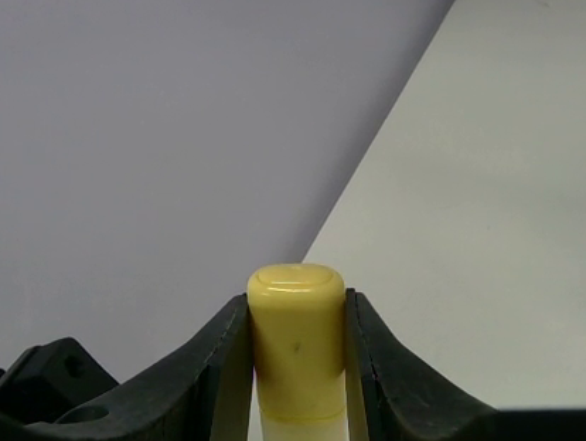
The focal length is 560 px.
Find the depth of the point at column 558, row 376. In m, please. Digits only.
0.35

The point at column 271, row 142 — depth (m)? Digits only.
0.59

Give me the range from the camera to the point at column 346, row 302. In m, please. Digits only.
0.13

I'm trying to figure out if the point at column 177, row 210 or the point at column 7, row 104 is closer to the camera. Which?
point at column 7, row 104

